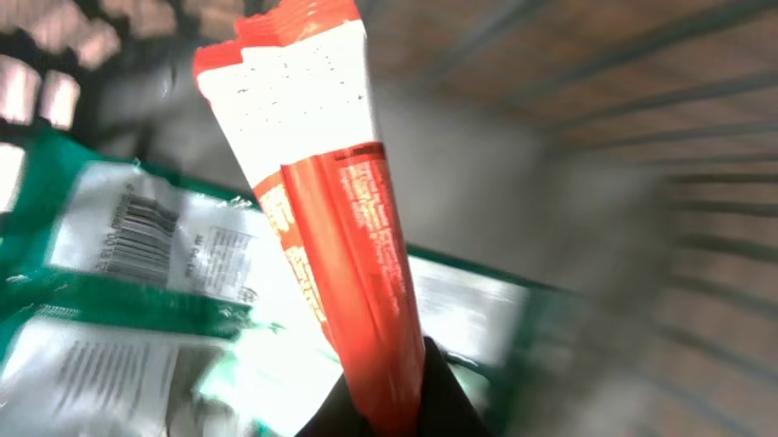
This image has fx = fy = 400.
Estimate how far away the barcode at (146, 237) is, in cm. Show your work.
True size: about 3.6 cm
Opposite edges: (135, 279), (156, 201)
Apparent size = sqrt((156 - 135)^2 + (279 - 201)^2) = 81 px
Distance = focal length * true size / apparent size = 400 * 3.6 / 81 = 17.8 cm
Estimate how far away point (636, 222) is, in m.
0.253
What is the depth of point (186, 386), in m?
0.185
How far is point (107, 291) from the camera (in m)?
0.162
